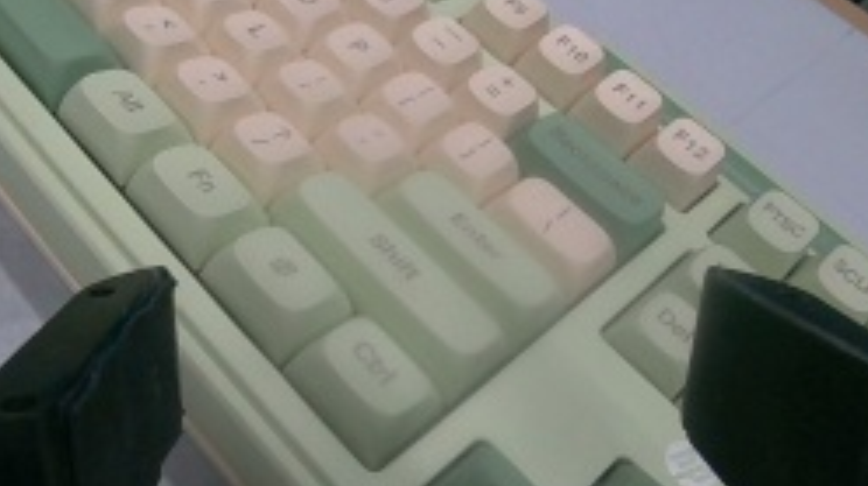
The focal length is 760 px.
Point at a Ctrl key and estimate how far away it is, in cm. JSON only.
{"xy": [355, 375], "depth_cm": 12.5}
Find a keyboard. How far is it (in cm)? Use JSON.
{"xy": [264, 106], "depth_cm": 16.0}
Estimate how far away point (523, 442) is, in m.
0.133
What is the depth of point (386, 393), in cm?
12.4
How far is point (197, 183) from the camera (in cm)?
13.9
